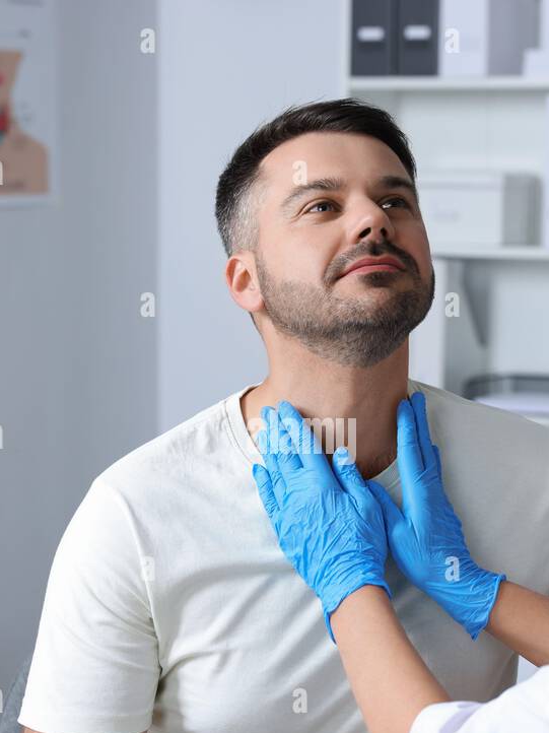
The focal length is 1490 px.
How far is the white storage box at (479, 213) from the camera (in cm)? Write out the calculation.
Opposite edges: (421, 208), (540, 208)
True size ~ 25.5 cm
Size in pixels = 540 - 421 = 119 px
Distance = focal length * true size / size in pixels = 1490 * 25.5 / 119 = 319.3 cm
